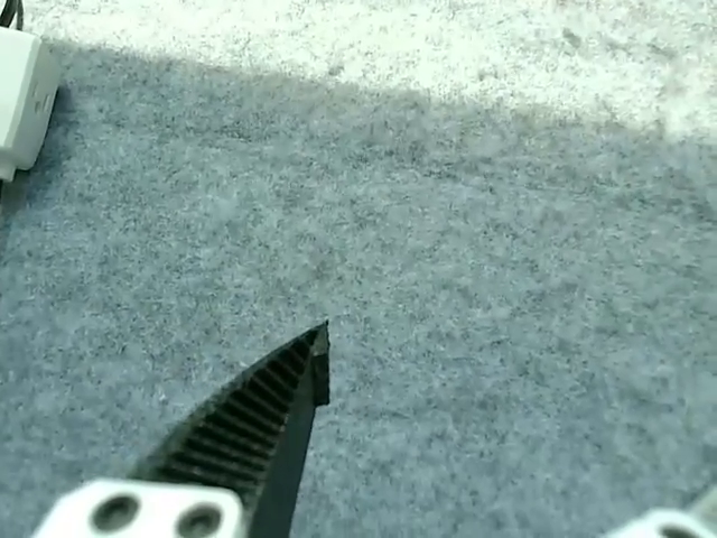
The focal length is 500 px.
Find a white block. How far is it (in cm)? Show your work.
Pixel: (22, 101)
Opposite edges: (30, 34), (30, 168)
Apparent span = 168 − 34 = 134 px
Actual span ≈ 5.1 cm
Distance = focal length × actual span / apparent span = 500 × 5.1 / 134 = 19.0 cm
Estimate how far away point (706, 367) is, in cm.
16.4
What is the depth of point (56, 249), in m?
0.195
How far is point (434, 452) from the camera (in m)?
0.162
